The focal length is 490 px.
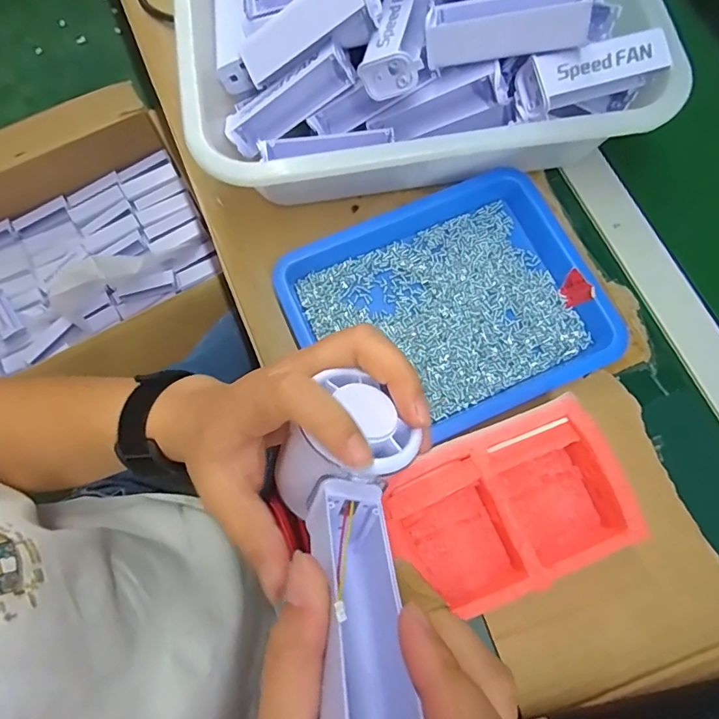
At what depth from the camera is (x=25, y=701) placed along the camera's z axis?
0.215 m

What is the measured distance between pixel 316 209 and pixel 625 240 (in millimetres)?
260

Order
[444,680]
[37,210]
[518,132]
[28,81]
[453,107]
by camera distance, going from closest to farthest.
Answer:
[444,680]
[518,132]
[453,107]
[37,210]
[28,81]

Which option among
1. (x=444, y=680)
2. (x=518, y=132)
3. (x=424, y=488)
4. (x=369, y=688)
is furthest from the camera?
(x=518, y=132)

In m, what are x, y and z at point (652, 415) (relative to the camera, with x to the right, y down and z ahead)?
(0.216, 0.042, 0.362)

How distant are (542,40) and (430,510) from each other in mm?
317

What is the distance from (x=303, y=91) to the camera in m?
0.373

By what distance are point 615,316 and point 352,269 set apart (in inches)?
7.82

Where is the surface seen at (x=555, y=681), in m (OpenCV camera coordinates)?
(0.122, 0.200, 0.305)

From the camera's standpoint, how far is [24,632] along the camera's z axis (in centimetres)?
23.2

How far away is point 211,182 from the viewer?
41.8 centimetres

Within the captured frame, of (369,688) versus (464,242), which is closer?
(369,688)

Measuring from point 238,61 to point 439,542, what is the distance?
0.376 metres

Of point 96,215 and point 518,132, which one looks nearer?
point 518,132

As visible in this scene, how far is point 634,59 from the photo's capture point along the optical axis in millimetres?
334

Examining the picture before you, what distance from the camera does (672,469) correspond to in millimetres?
354

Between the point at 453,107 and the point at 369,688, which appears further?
the point at 453,107

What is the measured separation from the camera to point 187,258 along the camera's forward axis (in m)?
0.905

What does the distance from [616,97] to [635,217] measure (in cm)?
9.4

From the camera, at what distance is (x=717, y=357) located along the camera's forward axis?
388 millimetres

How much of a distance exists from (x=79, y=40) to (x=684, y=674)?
1.885 meters

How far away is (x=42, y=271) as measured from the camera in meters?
0.889

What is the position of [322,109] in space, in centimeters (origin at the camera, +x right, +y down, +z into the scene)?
(-2.7, -18.6, 36.5)
